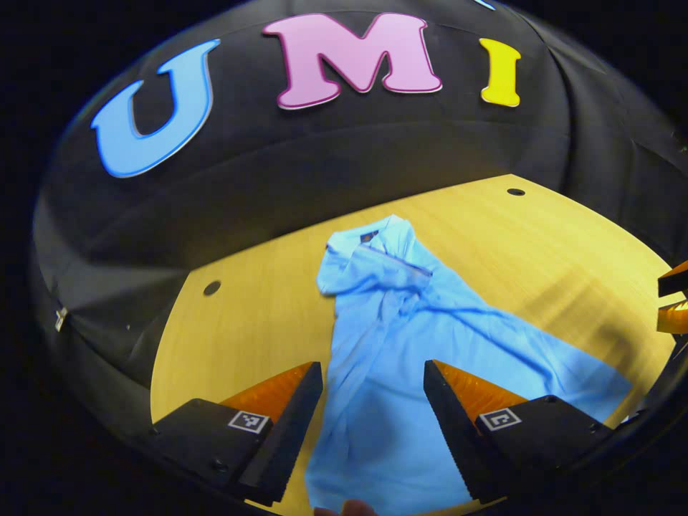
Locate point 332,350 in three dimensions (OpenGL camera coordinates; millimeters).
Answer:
(-16, -129, -264)

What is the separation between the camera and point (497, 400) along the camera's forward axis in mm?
70

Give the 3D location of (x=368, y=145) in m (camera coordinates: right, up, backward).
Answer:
(0.047, 0.279, -0.443)

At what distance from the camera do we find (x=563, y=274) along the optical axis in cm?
23.4

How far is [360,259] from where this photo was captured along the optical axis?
13.65 inches

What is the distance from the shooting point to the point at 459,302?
10.03 inches

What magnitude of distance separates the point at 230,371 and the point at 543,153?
1.130 m

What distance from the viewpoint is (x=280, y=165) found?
43.5 centimetres

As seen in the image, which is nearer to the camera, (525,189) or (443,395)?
(443,395)

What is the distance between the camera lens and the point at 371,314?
11.19 inches

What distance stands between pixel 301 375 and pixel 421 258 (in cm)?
31.1

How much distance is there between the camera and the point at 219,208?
0.469 m

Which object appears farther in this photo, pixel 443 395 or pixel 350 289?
pixel 350 289

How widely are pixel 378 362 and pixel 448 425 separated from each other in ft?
0.545

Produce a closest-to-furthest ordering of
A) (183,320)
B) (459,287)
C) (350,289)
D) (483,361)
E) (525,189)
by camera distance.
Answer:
(483,361) < (459,287) < (350,289) < (183,320) < (525,189)

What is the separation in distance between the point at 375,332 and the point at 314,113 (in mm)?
446

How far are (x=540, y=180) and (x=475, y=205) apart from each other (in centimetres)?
50.1

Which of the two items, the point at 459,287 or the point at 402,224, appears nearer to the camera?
the point at 459,287

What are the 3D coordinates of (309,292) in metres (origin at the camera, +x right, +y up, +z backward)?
(-0.060, -0.065, -0.381)

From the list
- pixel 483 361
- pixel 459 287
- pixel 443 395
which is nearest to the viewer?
pixel 443 395

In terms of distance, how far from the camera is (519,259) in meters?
0.295

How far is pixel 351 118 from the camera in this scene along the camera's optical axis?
15.28 inches

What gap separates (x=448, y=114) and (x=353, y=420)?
676mm
